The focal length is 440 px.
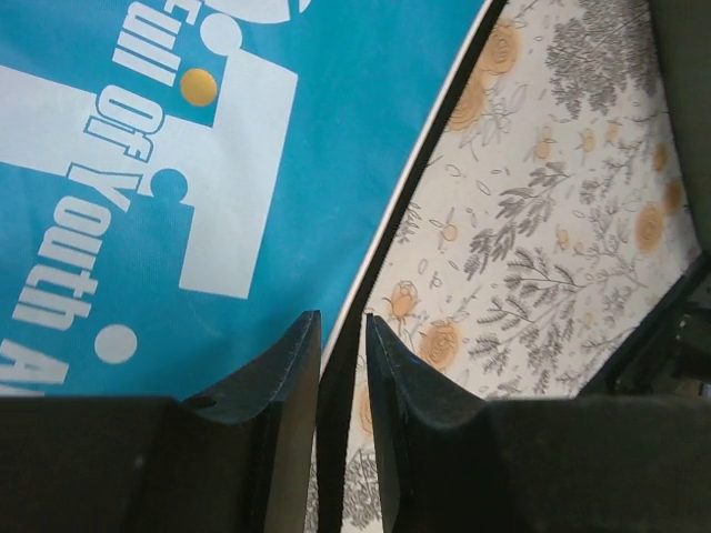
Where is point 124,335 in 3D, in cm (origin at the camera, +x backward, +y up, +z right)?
(-13.9, -2.1, -7.1)

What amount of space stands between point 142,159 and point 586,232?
0.927 ft

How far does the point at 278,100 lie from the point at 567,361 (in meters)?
0.267

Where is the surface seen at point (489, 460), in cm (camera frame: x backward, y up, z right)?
(-3.2, -1.4, 1.0)

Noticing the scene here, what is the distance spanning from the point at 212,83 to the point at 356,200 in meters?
0.067

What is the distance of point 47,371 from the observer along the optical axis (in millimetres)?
130

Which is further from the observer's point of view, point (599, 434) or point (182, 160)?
point (182, 160)

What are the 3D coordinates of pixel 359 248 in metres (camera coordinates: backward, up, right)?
(-0.179, 0.009, 0.005)

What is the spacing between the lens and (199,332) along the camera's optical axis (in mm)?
148

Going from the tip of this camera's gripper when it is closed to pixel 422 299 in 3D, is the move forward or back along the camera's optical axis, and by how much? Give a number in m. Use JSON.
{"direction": "forward", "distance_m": 0.087}

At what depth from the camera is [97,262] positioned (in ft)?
0.442

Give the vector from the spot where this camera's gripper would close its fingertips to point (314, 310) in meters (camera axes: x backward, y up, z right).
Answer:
(-0.015, 0.003, -0.011)

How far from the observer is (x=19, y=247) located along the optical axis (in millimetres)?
126

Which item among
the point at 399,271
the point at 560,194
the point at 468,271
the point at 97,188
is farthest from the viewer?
the point at 560,194

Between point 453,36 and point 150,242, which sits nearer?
point 150,242

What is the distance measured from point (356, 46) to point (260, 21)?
3.9 centimetres

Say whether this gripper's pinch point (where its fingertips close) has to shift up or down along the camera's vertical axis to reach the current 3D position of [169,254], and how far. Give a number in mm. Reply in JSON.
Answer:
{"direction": "up", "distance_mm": 23}

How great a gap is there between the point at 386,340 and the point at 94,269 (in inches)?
3.65

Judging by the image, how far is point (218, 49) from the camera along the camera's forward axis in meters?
0.143

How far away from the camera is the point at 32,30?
0.124 meters

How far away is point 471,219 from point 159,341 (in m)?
0.176

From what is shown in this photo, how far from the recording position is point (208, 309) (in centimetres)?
14.9

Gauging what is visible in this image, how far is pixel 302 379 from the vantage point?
9.0 cm

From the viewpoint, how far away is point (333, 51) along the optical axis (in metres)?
0.163

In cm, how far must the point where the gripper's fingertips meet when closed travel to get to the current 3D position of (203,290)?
4.9

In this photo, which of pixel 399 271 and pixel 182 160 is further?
pixel 399 271

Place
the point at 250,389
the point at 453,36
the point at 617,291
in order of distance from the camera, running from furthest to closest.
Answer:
the point at 617,291
the point at 453,36
the point at 250,389
